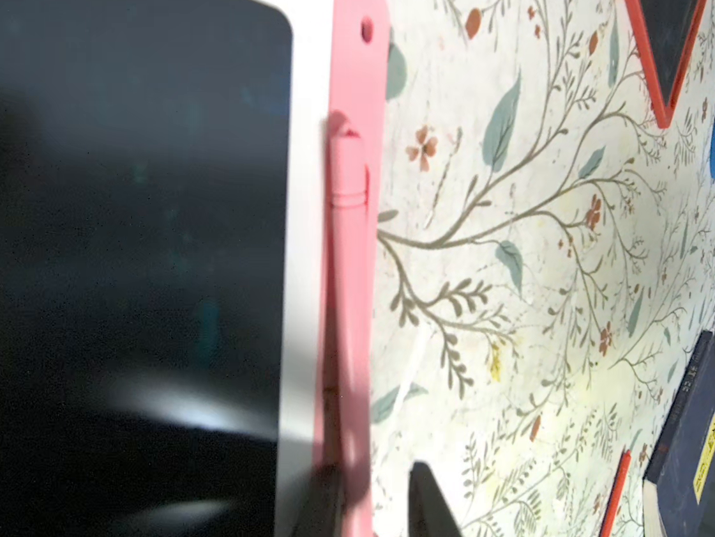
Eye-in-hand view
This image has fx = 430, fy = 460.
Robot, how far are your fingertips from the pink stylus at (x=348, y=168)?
2.5 inches
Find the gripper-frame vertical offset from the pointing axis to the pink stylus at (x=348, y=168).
2.4 inches up
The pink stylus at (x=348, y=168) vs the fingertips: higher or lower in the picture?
higher
